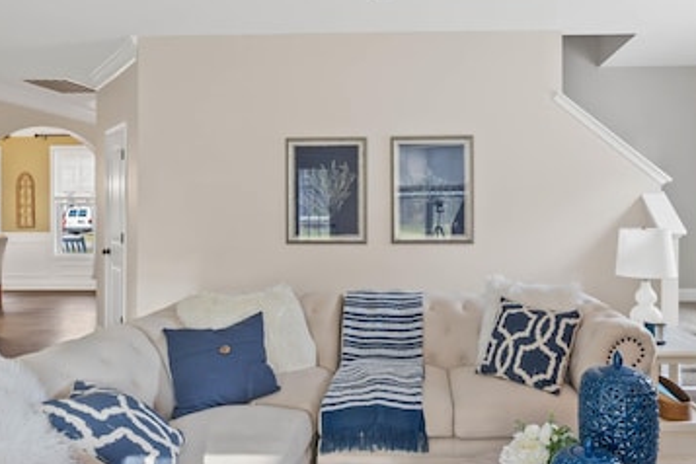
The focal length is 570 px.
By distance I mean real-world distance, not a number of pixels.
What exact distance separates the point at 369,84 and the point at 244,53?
99 centimetres

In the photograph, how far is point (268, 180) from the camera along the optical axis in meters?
4.45

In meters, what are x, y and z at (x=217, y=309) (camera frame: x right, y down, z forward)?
(-0.62, 0.37, 2.92)

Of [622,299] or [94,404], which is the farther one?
[622,299]

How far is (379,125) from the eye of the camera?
14.1 ft

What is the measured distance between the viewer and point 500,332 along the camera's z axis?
2840 mm

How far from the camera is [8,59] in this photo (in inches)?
209

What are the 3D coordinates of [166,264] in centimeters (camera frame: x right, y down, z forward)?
(-137, 23, 459)

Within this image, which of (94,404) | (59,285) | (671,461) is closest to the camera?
(94,404)

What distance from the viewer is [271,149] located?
14.5ft

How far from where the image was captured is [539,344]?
2.69m

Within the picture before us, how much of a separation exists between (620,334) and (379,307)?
129 centimetres

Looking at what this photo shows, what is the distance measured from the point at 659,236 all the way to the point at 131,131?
3.97 metres

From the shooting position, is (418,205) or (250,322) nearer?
(250,322)

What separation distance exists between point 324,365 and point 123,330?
3.48ft

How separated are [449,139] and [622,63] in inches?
87.4

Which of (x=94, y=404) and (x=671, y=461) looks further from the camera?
(x=671, y=461)

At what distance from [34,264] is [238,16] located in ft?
25.3

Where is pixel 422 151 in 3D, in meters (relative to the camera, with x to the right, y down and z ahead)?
(0.58, -0.62, 4.25)

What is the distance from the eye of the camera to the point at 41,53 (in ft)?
16.5

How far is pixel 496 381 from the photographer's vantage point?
2.69m

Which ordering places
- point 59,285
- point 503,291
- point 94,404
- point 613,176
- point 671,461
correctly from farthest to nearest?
1. point 59,285
2. point 613,176
3. point 503,291
4. point 671,461
5. point 94,404

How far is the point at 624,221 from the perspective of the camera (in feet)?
13.3
